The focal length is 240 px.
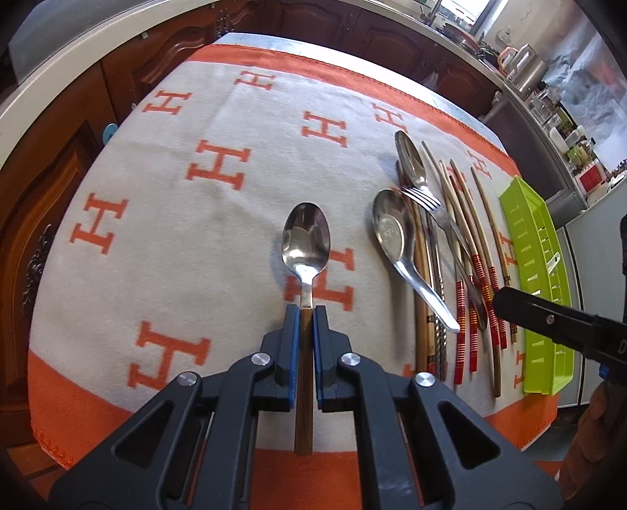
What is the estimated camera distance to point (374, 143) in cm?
23.0

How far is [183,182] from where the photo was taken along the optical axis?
159 millimetres

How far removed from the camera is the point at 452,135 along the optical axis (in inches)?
11.91

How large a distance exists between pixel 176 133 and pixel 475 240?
315 millimetres

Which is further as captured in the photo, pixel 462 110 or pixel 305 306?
pixel 462 110

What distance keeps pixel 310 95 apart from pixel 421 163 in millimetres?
147

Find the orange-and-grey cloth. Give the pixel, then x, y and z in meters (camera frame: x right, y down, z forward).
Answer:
(176,220), at (-0.089, -0.018, 0.147)

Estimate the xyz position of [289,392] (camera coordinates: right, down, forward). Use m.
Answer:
(-0.006, 0.048, 0.068)

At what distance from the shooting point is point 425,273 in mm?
174

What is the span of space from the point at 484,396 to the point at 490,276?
0.12 meters

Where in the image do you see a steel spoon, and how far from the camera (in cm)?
(307, 239), 13.9 cm

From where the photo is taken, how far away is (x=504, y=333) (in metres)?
0.17

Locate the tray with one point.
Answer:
(537,283)

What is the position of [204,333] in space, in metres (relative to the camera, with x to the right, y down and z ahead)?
(-0.060, 0.050, 0.125)

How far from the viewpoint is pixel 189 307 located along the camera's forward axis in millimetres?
128

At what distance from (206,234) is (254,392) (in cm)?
11.0

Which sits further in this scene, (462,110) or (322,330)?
(462,110)

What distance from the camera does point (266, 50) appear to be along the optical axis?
0.909 ft

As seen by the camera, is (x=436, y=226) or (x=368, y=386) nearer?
(x=368, y=386)

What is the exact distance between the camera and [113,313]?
111 millimetres
